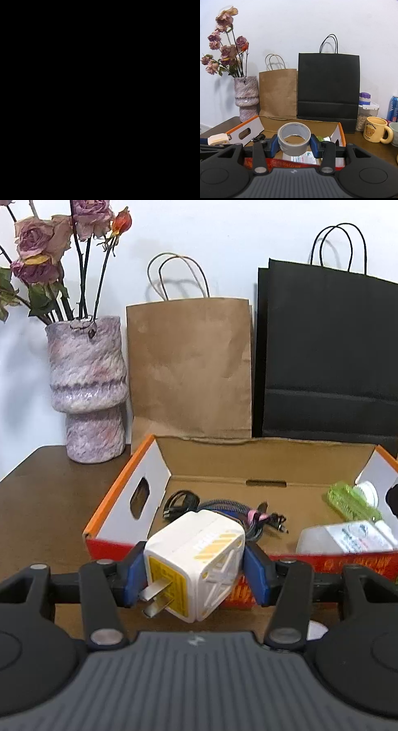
| the yellow mug seen at <374, 130> camera depth (m) | 0.340 |
| distance camera to the box seen at <245, 129> (m) | 0.372 |
| est. distance the yellow mug seen at <374, 130> to the surface at <284, 85> (m) | 0.429 |
| further back: the adapter seen at <217, 139> or the surface at <255, 23> | surface at <255, 23> |
| closer one (the seed jar seen at <365, 115>, the surface at <372, 84>) | seed jar seen at <365, 115> |
| the surface at <284, 85> depth (from camera) (m) | 0.518 |
| farther target (the surface at <210, 54>, the surface at <354, 137>) | surface at <210, 54> |
| measured distance the adapter seen at <217, 139> to the box seen at <245, 129> (m) | 0.231 |
